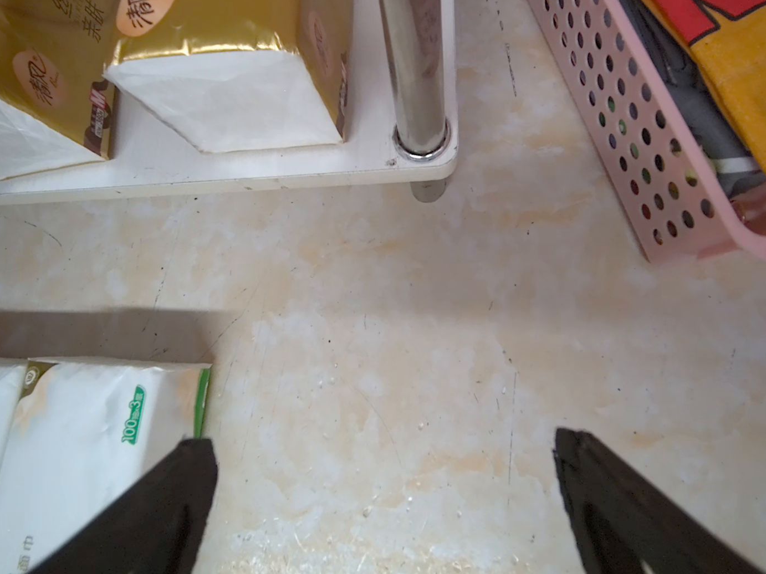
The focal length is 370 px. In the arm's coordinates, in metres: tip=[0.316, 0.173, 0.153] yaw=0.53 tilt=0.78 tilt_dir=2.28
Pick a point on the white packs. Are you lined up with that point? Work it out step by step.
White packs: pixel (78, 444)
Where the gripper would land, going straight down: (422, 416)
Gap right in the image ~ -0.181 m
Gap up in the image ~ -0.014 m
Image right, in the arm's axes = (cos(yaw), sin(yaw)) = (cos(0.53), sin(0.53)) = (0.863, 0.506)
Image up, in the arm's axes = (-sin(yaw), cos(yaw)) = (-0.506, 0.863)
Move = gap right * image right + gap up * image up = -0.181 * (0.863, 0.506) + (-0.014) * (-0.506, 0.863) = (-0.149, -0.104) m
Target = tip + move = (0.316, 0.173) + (-0.149, -0.104) = (0.167, 0.069) m
Distance to move = sqrt((-0.149)**2 + (-0.104)**2) = 0.182 m
Lined up (within 0.02 m)? 0.182 >= 0.02, so no
